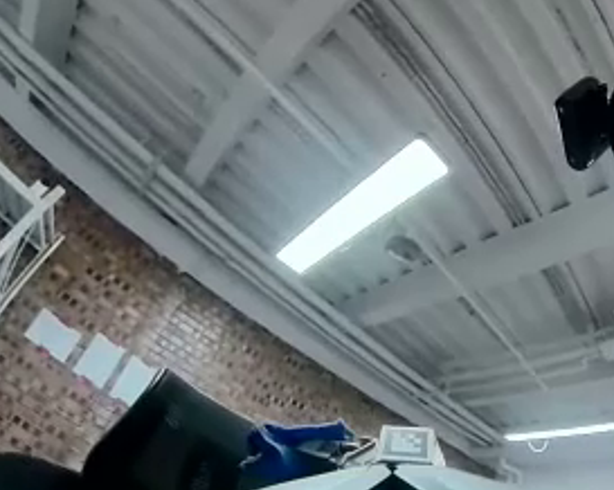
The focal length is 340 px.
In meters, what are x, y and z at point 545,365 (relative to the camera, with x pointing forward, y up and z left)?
(2.207, -0.963, -1.920)

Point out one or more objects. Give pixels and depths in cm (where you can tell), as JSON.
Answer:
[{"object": "chair", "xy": [140, 464], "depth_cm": 27.2}, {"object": "cloth", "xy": [298, 446]}]

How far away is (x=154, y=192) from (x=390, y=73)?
1.73 m

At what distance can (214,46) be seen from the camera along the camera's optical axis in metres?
1.95

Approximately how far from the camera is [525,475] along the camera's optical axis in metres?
2.88

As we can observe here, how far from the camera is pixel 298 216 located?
2.60 m

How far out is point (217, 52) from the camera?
197.8cm

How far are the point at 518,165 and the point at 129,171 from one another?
2493 mm

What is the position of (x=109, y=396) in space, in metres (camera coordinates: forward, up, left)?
(1.934, -0.902, 1.278)

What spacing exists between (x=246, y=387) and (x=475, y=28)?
2.67 metres

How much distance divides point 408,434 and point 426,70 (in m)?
1.70

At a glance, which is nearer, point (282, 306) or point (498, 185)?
point (498, 185)

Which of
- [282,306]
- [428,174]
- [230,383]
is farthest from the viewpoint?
[282,306]

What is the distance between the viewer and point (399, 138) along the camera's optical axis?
186.6 centimetres

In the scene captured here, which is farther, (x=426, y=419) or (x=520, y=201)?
(x=426, y=419)

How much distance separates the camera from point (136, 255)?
8.001 feet

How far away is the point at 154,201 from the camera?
245.8cm

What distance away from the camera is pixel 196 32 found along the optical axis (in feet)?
6.35
